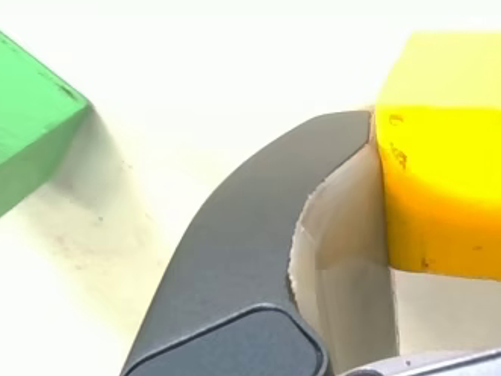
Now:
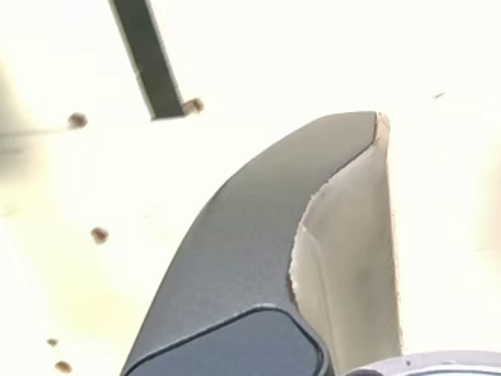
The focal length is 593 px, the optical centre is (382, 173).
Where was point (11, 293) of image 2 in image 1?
out of view
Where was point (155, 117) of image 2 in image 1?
out of view
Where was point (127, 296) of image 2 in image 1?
out of view
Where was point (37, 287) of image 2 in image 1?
out of view
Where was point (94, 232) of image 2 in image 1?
out of view
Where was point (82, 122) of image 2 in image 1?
out of view
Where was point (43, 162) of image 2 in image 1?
out of view
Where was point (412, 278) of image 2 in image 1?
hidden
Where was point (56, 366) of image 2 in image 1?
out of view
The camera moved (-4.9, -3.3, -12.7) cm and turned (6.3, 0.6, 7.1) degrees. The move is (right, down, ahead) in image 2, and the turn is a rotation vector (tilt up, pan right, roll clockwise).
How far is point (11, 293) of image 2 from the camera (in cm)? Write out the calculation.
In image 1: out of view, so can't triangulate
Depth by eye ≈ 35.1 cm
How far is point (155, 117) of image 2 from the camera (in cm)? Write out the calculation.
In image 1: out of view, so can't triangulate
Depth by eye ≈ 27.9 cm
